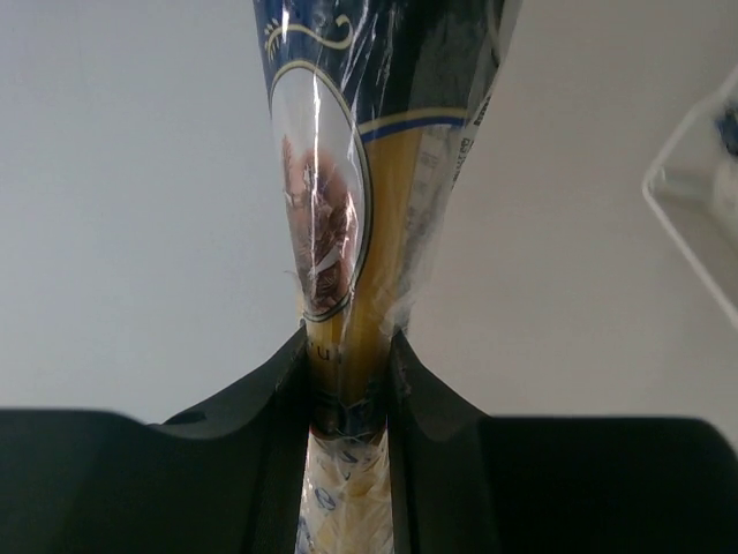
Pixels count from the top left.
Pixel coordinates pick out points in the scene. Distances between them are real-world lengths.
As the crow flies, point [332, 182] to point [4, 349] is 26.9 inches.
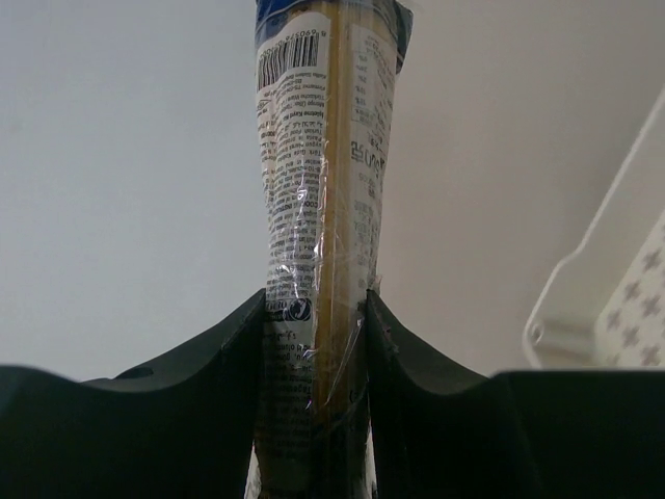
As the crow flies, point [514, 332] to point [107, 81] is 20.2 inches.
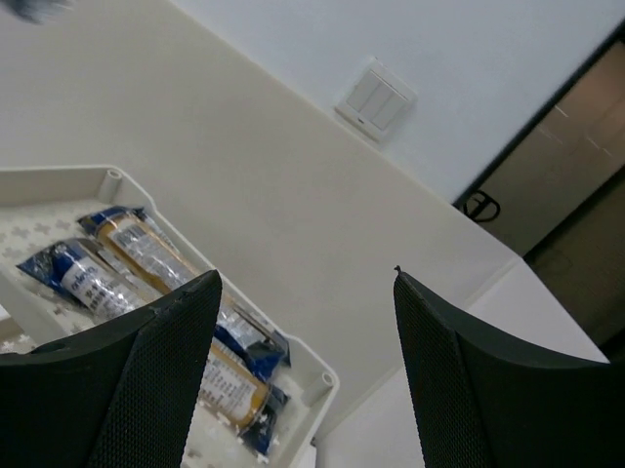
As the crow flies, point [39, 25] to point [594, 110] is 124.4 inches.
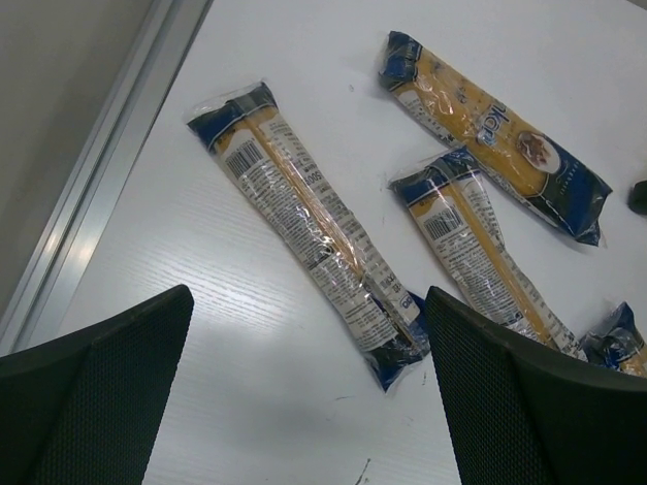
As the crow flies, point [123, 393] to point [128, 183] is 11.0 inches.
